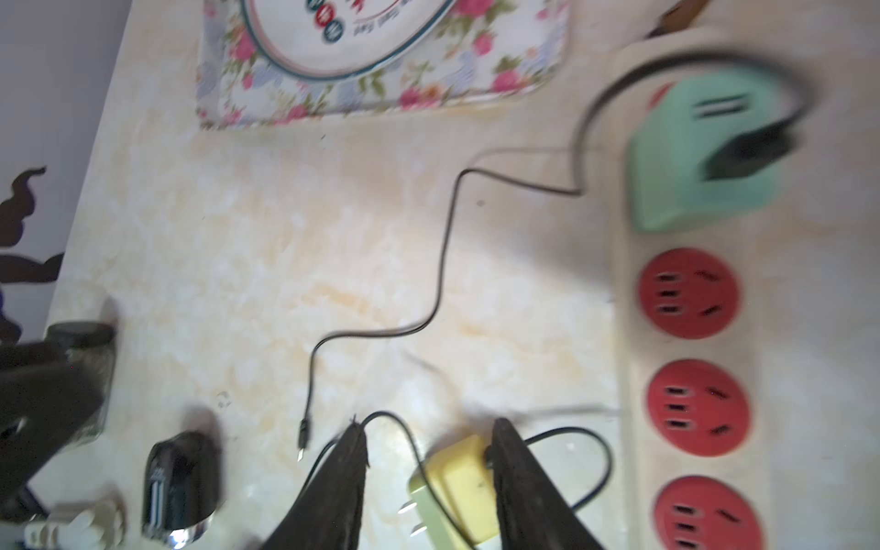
Operator: What forward distance along the tool axis separates the fingertips from the yellow charger seen at (457,486)? A rough figure will do. Reply in plain English.
Robot: The forward offset of the yellow charger seen at (457,486) from the gripper's fingertips along the approach axis is 4 cm.
Operator: What left/right and up/down correction puts the yellow charger seen at (457,486) dead ahead of the jaws? A rough figure will do. Reply in plain English.
Robot: The planar move that aligns the end effector with the yellow charger seen at (457,486) is 1 cm right and 9 cm down.
Operator: pointing at the green charger seen at (704,157): required horizontal and vertical move
A rough figure will do. Reply in plain English.
Robot: To aim the arm at the green charger seen at (704,157), jog it 8 cm right and 7 cm up.
Operator: How far forward is the green charger seen at (704,157), measured from the fingertips along where the gripper points? A rough figure will do. Reply in plain English.
Robot: The forward offset of the green charger seen at (704,157) from the gripper's fingertips along the approach axis is 3 cm.
